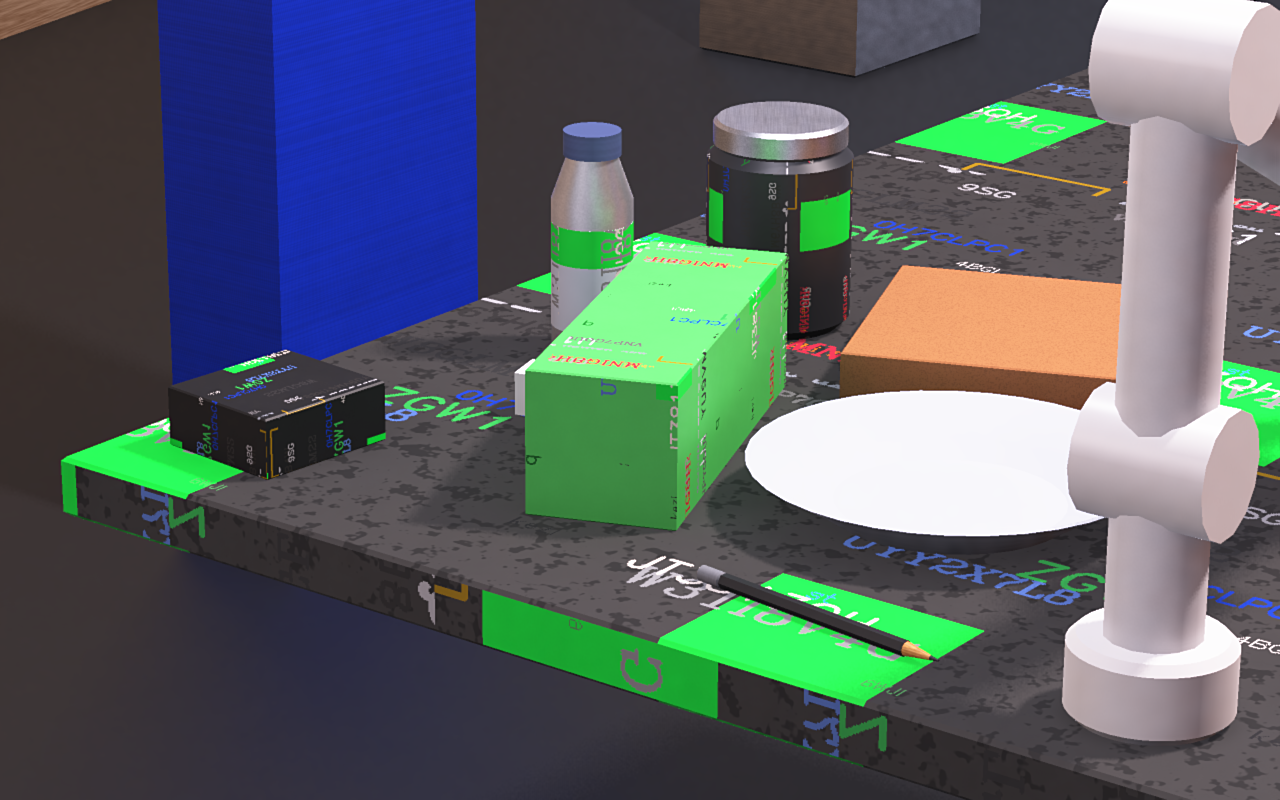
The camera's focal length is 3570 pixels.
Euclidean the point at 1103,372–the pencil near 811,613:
1 ft.
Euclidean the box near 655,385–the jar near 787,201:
1 ft.
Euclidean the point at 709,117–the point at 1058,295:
10 ft.
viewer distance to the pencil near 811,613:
5 ft.
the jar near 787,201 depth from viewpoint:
6 ft.
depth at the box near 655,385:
5 ft.
